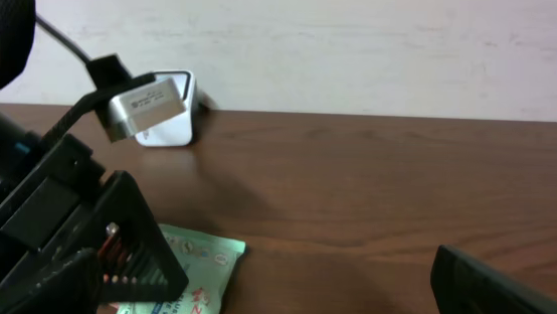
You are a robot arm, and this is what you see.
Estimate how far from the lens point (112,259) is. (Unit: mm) 157 mm.
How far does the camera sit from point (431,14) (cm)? Around 51.0 cm.
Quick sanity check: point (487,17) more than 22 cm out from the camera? Yes
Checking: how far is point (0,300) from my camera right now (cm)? Estimated at 6.4 cm.
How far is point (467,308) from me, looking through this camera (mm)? 84 mm or so.
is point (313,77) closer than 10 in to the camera No
